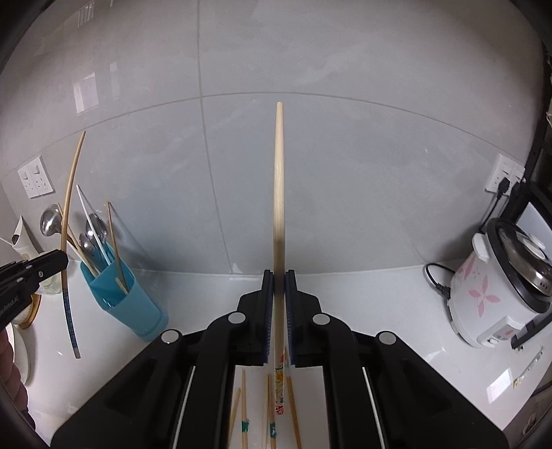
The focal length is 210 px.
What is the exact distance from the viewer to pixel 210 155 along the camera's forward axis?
0.254 metres

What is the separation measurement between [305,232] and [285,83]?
0.227 m

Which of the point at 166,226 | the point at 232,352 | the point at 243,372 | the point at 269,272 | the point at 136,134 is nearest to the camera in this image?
the point at 232,352

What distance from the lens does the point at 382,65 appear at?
0.171 metres

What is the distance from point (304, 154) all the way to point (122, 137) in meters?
0.254

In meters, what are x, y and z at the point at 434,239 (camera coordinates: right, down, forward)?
(0.348, 0.033, 0.374)

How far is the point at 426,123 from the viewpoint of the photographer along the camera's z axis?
0.214m

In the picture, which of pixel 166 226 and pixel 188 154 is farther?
pixel 166 226

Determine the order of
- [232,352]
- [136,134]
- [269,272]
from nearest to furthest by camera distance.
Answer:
[232,352]
[269,272]
[136,134]

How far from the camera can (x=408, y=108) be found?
203 mm

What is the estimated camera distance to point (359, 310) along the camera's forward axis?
367 millimetres

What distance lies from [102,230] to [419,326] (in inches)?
25.31

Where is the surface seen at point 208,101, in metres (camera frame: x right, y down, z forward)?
(-0.077, -0.140, 0.206)

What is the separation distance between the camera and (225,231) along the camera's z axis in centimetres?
34.4

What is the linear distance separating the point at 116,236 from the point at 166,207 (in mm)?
168

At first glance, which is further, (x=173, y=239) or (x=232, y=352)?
(x=173, y=239)

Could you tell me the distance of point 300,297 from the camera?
0.097 meters

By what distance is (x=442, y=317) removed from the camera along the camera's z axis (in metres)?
0.329

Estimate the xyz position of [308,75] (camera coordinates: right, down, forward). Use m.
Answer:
(0.035, -0.161, 0.189)

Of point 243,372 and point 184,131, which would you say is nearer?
point 184,131

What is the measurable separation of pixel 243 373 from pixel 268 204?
274mm

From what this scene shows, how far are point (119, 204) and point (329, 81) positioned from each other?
0.365m

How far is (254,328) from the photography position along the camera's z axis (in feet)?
0.254
